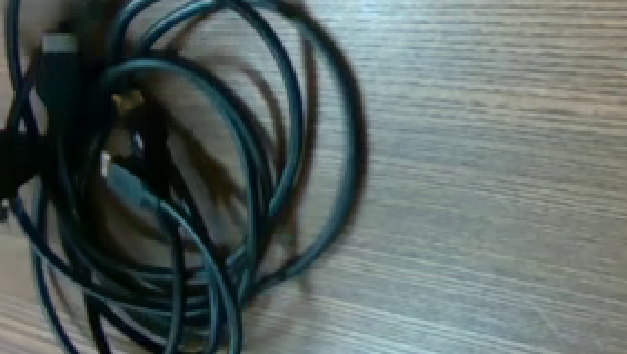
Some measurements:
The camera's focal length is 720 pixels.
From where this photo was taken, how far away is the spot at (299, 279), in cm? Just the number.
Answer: 32.3
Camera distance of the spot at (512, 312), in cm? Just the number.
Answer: 26.4
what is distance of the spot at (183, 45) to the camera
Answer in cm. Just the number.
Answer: 33.3
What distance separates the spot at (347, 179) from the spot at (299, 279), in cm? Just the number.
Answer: 5.6
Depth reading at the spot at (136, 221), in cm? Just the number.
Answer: 37.2
